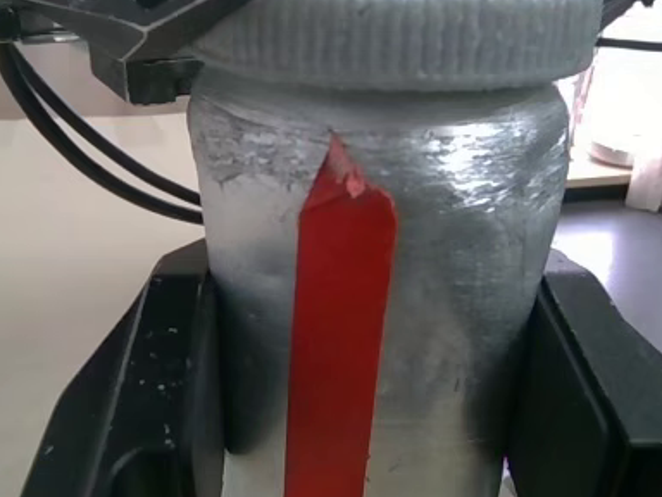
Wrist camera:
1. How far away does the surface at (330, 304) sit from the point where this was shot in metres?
0.065m
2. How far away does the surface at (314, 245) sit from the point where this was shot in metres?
0.063m
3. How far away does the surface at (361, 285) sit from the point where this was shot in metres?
0.064m
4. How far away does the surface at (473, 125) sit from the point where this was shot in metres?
0.063m
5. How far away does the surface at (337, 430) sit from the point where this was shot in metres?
0.071m
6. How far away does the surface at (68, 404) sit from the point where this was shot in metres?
0.064m
